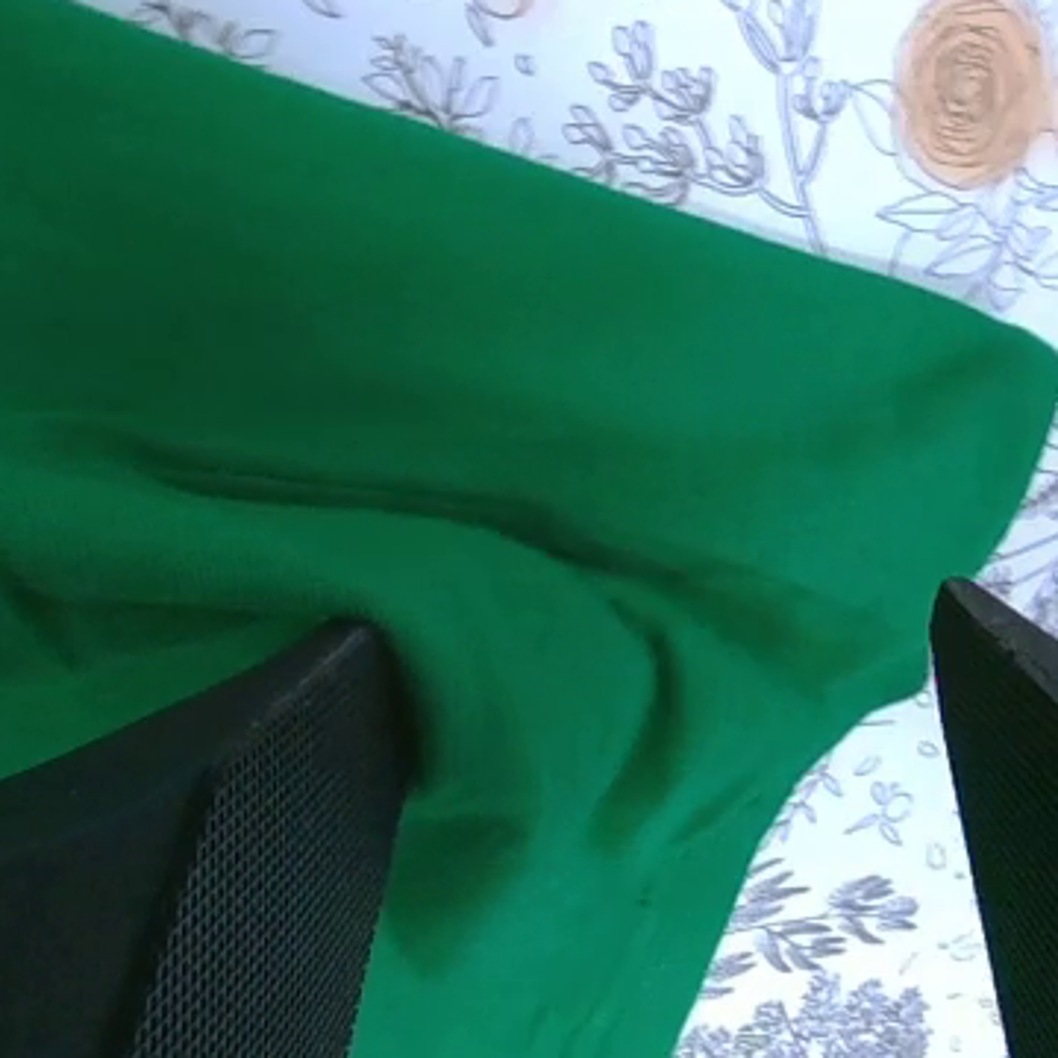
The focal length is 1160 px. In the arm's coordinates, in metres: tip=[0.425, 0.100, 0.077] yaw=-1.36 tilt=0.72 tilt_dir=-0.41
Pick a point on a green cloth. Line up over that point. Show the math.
Green cloth: pixel (168, 354)
Where the gripper would land: (535, 481)
Gap right in the picture: about -0.054 m
Gap up in the picture: about 0.027 m
Picture right, in the arm's axes = (cos(yaw), sin(yaw)) = (cos(-1.36), sin(-1.36)) = (0.209, -0.978)
Picture up, in the arm's axes = (-sin(yaw), cos(yaw)) = (0.978, 0.209)
Move = gap right * picture right + gap up * picture up = -0.054 * (0.209, -0.978) + 0.027 * (0.978, 0.209) = (0.015, 0.058) m
New position = tip + move = (0.425, 0.100) + (0.015, 0.058) = (0.440, 0.158) m
Length of the move = sqrt(0.015^2 + 0.058^2) = 0.060 m
Lined up already (within 0.02 m)? 0.060 >= 0.02, so no
